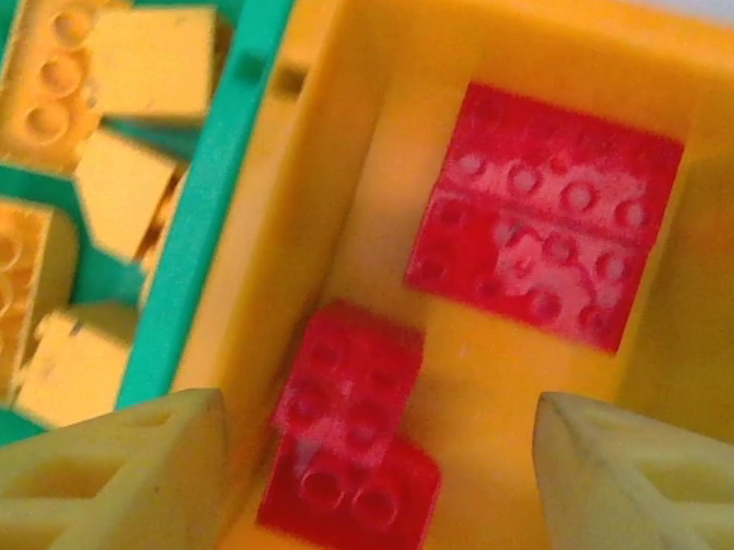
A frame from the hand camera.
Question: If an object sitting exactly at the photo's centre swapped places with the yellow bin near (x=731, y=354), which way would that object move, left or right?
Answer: right

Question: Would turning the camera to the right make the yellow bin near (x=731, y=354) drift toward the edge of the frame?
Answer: no

